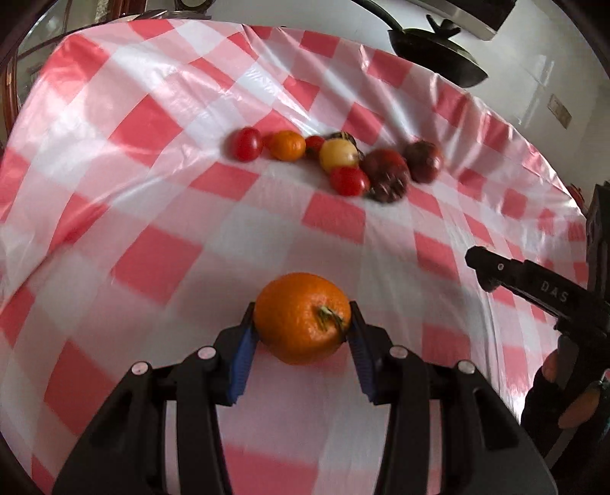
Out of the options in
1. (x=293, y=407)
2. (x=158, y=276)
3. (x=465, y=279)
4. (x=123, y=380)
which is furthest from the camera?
(x=465, y=279)

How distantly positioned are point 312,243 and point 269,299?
0.095 meters

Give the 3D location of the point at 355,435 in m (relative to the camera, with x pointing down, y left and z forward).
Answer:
(0.102, -0.028, 0.098)

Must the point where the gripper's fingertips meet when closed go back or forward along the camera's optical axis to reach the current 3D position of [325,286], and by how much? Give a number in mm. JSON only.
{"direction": "back", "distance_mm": 29}

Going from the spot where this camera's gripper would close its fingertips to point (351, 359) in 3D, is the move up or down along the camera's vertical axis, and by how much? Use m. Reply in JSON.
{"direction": "down", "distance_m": 0.031}

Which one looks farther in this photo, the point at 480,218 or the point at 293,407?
the point at 480,218

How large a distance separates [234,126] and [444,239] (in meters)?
0.269

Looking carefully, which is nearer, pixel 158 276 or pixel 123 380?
pixel 123 380

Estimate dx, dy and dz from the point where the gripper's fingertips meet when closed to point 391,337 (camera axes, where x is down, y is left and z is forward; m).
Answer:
(0.024, -0.060, 0.013)

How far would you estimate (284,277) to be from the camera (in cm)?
10.5

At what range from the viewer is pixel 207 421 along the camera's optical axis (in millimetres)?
46

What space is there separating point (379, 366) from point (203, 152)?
0.813 feet

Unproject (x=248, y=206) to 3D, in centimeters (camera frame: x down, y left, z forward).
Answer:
(-3.8, 4.8, 19.6)

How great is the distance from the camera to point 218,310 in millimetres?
131

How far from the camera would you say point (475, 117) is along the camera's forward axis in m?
0.245

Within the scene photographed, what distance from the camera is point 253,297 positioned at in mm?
143

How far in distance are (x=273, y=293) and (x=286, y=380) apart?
2.17 inches

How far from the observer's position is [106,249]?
13.3 cm

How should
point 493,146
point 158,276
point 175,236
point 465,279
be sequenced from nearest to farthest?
point 158,276
point 175,236
point 465,279
point 493,146

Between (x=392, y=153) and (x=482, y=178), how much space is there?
24.1cm

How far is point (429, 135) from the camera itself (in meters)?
0.304

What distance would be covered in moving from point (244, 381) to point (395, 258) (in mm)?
163

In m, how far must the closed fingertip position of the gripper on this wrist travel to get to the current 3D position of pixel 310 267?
0.045

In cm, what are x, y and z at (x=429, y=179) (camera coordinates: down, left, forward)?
(-10.6, -18.6, 30.1)

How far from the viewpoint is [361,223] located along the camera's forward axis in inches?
8.53

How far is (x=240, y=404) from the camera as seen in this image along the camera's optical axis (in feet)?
0.326

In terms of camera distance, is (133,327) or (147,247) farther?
(147,247)
